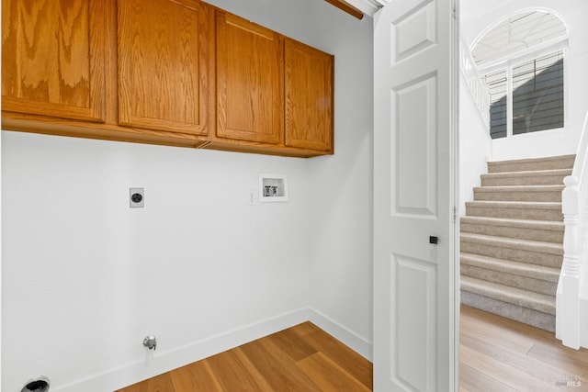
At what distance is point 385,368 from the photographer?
1.65m

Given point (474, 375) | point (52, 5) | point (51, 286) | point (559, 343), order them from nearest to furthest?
point (52, 5), point (51, 286), point (474, 375), point (559, 343)

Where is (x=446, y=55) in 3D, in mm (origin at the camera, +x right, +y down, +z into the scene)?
(715, -657, 1354)

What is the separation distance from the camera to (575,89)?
4.38 m

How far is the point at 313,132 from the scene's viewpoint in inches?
86.9

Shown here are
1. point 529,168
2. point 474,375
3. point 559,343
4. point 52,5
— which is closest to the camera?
point 52,5

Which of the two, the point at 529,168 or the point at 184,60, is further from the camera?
the point at 529,168

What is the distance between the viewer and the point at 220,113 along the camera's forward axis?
5.80 feet

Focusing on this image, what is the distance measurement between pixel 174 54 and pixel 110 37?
0.98 ft

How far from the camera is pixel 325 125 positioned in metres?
2.28

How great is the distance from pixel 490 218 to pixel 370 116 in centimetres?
274

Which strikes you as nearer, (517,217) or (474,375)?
(474,375)

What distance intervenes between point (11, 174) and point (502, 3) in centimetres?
676

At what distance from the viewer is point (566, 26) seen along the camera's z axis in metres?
4.43

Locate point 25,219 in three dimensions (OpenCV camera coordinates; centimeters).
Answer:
(-141, 13, 152)

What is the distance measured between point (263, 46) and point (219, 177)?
3.13ft

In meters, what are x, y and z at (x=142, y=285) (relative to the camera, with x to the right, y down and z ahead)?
(-0.96, 0.56, 1.83)

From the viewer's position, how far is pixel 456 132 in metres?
1.38

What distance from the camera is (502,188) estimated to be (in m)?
3.93

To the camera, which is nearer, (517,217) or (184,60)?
(184,60)

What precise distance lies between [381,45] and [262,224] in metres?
1.49

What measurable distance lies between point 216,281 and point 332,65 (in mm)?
1894

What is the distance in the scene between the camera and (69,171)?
162 cm
